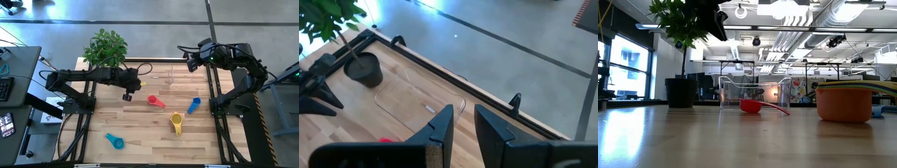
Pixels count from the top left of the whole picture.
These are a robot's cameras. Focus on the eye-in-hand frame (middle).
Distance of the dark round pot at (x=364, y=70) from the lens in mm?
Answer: ~548 millimeters.
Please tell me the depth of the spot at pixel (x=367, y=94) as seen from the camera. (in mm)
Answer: ~590 millimeters.
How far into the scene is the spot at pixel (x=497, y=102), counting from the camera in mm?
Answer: ~556 millimeters.
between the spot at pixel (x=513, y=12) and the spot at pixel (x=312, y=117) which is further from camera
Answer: The spot at pixel (x=513, y=12).
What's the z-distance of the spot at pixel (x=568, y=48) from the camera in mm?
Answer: ~1884 millimeters.
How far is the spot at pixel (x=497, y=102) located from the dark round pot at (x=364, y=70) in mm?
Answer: ~502 millimeters.
